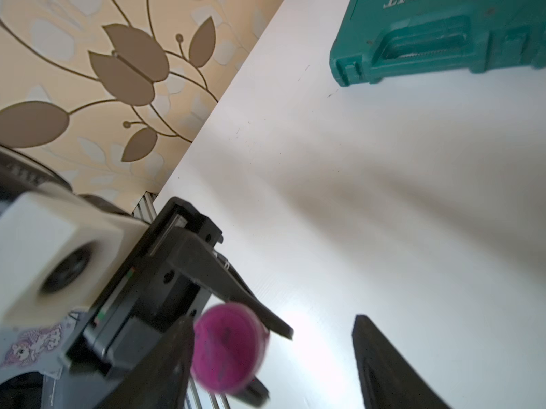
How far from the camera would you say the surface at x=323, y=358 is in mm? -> Somewhere near 264 mm.
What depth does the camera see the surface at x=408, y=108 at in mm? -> It's 290 mm away.
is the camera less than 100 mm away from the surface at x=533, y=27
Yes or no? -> No
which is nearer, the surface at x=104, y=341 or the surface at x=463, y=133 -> The surface at x=104, y=341, it seems.
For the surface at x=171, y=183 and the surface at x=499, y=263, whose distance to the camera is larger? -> The surface at x=171, y=183 is the more distant one.
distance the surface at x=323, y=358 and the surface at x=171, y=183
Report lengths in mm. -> Straight line: 492 mm.
